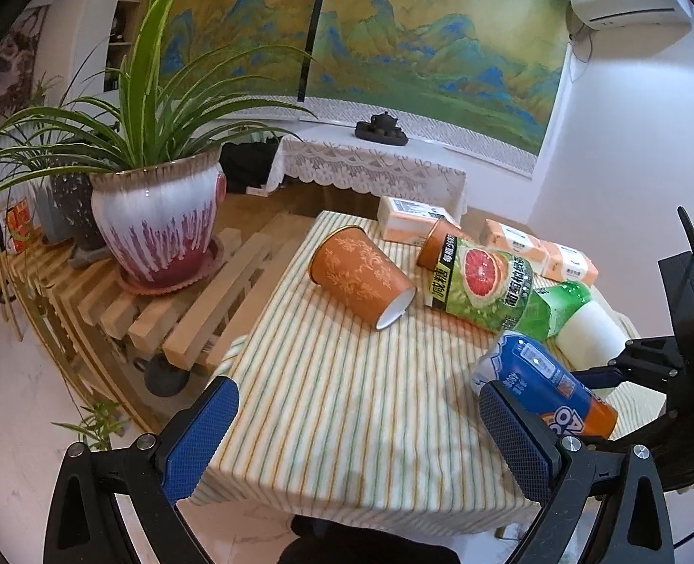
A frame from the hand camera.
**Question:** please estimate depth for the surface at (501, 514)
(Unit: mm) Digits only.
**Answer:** 144

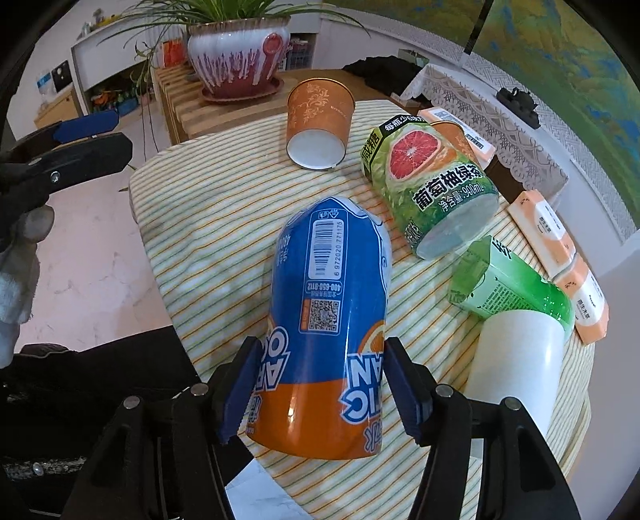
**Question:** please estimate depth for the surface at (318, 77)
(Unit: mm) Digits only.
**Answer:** 1060

